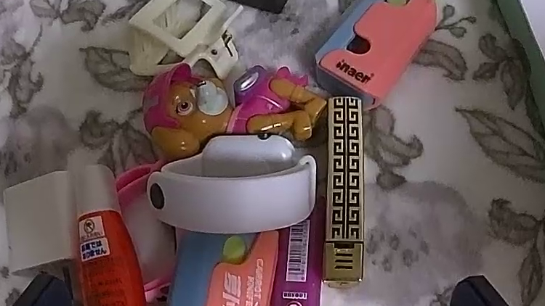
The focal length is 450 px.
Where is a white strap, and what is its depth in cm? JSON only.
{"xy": [232, 193], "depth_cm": 14.9}
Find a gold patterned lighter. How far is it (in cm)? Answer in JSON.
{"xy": [344, 189], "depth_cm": 17.6}
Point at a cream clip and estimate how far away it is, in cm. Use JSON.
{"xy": [176, 30], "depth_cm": 21.0}
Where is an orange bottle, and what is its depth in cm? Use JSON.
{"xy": [110, 270], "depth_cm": 16.2}
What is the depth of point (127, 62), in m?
0.24
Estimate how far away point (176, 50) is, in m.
0.20
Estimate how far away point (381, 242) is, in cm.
18.5
